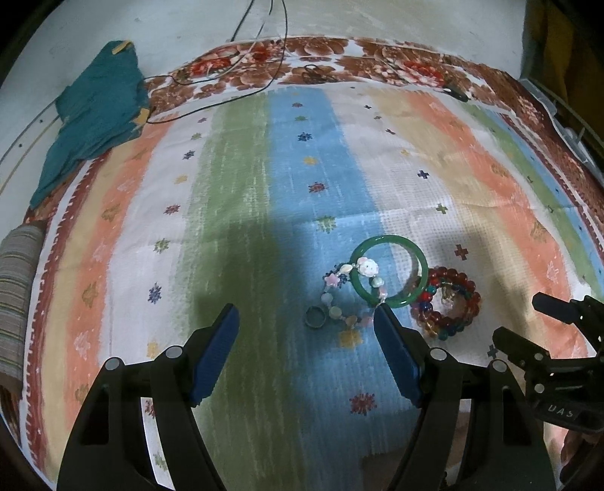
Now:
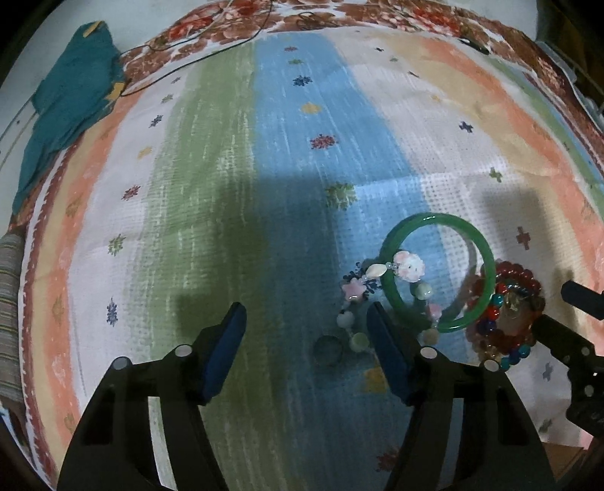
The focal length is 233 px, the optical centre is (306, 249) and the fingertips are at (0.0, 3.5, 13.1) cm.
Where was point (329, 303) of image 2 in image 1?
[317, 288]
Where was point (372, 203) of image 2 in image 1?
[346, 228]
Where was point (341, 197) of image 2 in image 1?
[326, 225]
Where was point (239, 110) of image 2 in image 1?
[258, 157]
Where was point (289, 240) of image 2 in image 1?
[292, 250]
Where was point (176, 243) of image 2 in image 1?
[213, 248]
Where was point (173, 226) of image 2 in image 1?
[209, 237]
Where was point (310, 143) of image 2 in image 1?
[308, 188]
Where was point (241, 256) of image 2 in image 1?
[260, 258]
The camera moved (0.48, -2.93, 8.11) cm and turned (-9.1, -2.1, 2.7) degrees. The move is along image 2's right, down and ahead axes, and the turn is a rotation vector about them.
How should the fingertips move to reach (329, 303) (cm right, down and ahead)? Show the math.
Same point in image 1: (317, 288)
Lens distortion: small
With the camera's turn undone = (317, 288) rotated by (9.1, 2.1, -2.7) degrees = (326, 250)
Shift in y = 250 − 303 = -53 px
Pixels from centre = 250 − 249 = 1 px
Depth = (focal length × move down − pixels from centre × move ahead) ÷ shift = (233 × (-2.93) − 1 × 8.11) ÷ (-53) = (-682.69 − 8.11) ÷ (-53) = -690.8 ÷ (-53) = 13.0 cm
Right of the camera = (x − centre x) × depth ÷ focal length = (329 − 306) × 13.0 ÷ 233 = 1.3 cm
Down from the camera = (y − centre y) × depth ÷ focal length = (303 − 249) × 13.0 ÷ 233 = 3.0 cm
From the fingertips = (right, down, depth) − fingertips = (1.3, 3.0, 13.0) − (0.0, 3.5, 13.1) = (1.3, -0.5, -0.1) cm
Between the fingers? yes
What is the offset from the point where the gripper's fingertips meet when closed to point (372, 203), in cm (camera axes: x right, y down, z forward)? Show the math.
Same point in image 1: (346, 228)
Lens distortion: small
With the camera's turn undone = (346, 228) rotated by (9.1, 2.1, -2.7) degrees = (354, 187)
Shift in x = 354 − 372 = -18 px
Pixels from centre = 354 − 306 = 48 px
Depth = (focal length × move right − pixels from centre × move ahead) ÷ shift = (233 × 0.48 − 48 × 8.11) ÷ (-18) = (111.84 − 389.28) ÷ (-18) = -277.44 ÷ (-18) = 15.4 cm
Right of the camera ≈ 4.6 cm
Down from the camera ≈ -3.2 cm
From the fingertips = (right, down, depth) − fingertips = (4.6, -3.2, 15.4) − (0.0, 3.5, 13.1) = (4.6, -6.7, 2.3) cm
Between the fingers? no
